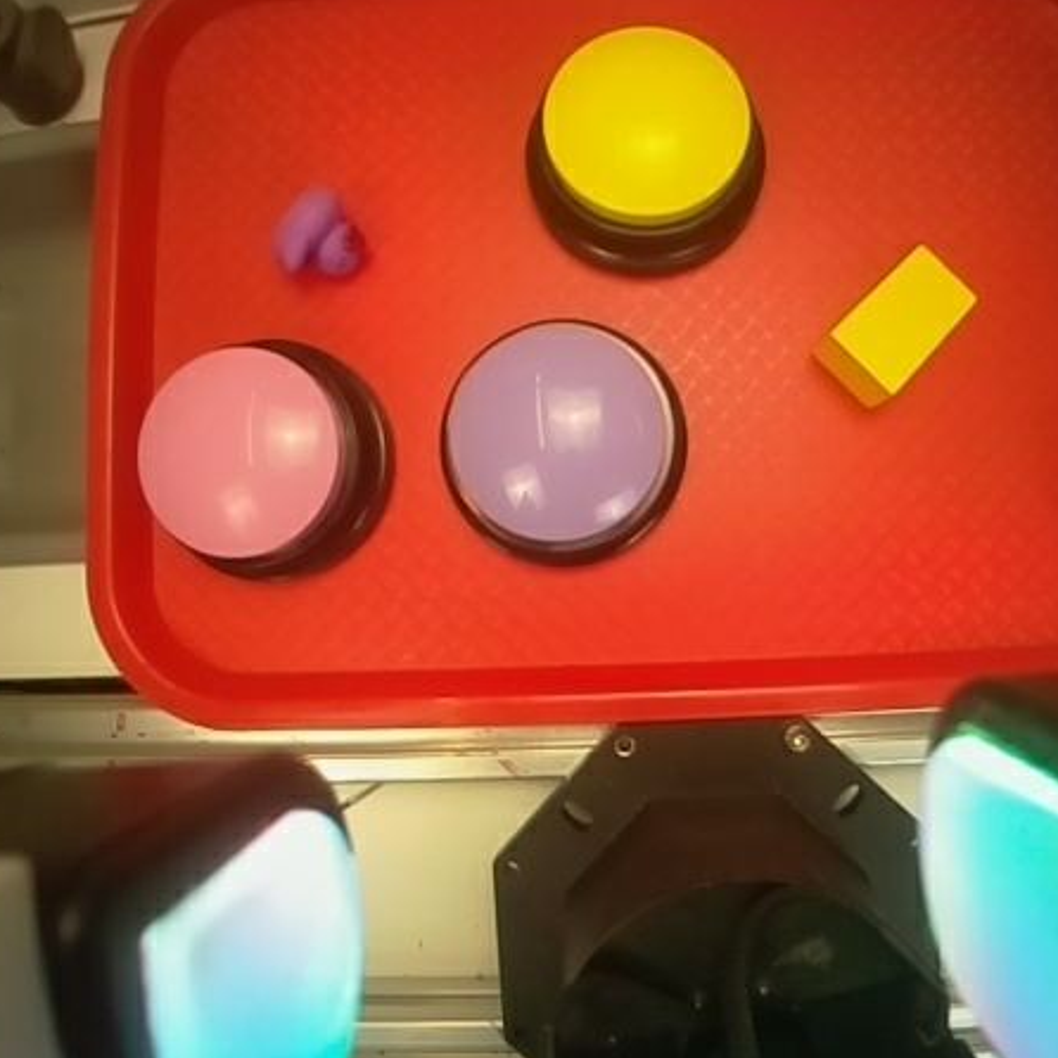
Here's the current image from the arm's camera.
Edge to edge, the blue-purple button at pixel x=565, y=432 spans 2.9 inches.
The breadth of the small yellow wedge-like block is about 1.2 inches.
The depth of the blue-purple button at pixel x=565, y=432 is 9.7 inches.
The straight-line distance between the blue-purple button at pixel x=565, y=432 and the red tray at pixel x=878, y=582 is 4.9 inches.
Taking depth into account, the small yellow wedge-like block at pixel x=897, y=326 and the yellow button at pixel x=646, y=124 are 4.2 inches apart.
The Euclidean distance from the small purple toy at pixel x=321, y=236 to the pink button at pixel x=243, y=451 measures 3.3 inches.
